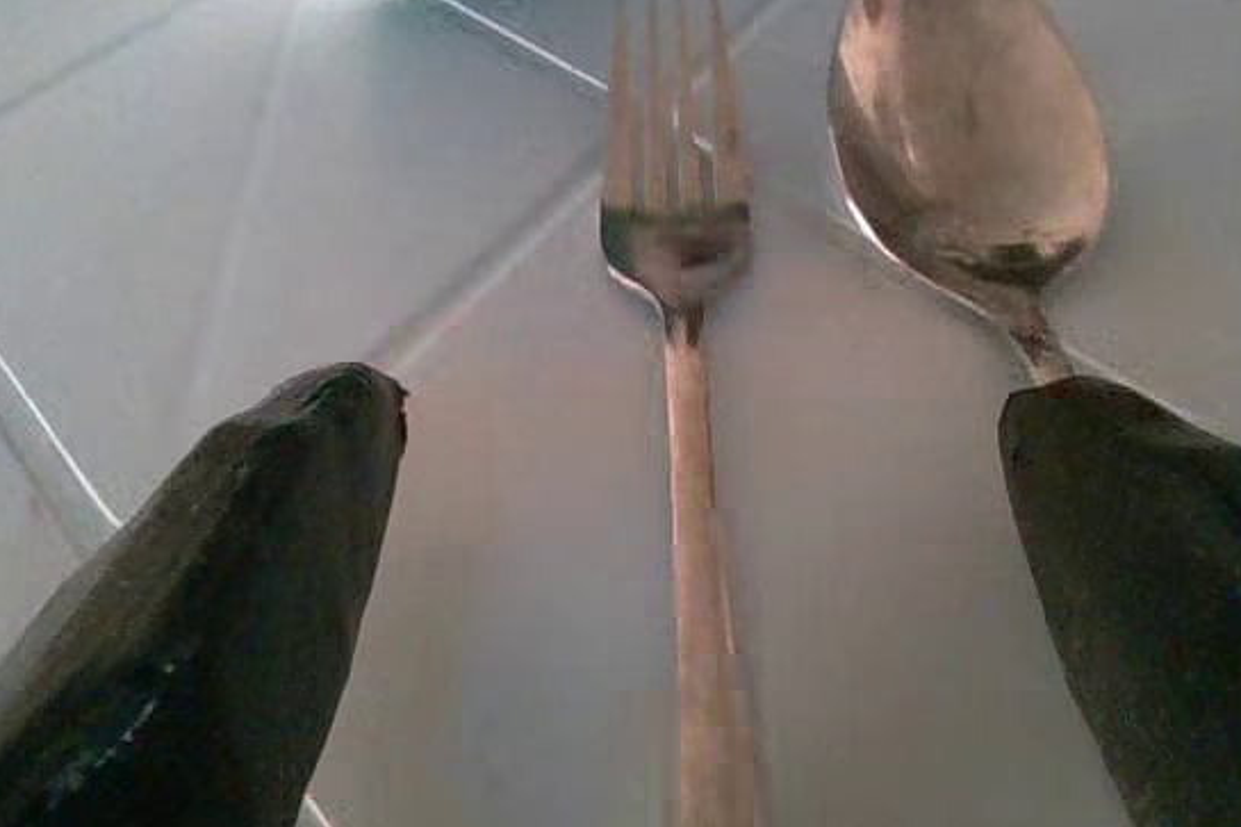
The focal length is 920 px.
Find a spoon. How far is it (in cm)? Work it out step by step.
Position in the image: (968, 112)
Edges: (848, 186), (1101, 126)
Size in the image = √((1101 - 848)² + (186 - 126)²) = 260 px
Actual size ≈ 3.8 cm
Distance = focal length × actual size / size in the image = 920 × 3.8 / 260 = 13.4 cm
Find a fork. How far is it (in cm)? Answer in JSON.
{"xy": [672, 249], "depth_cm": 14.0}
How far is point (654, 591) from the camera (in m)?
0.105
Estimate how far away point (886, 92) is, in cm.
13.7
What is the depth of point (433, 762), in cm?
9.4
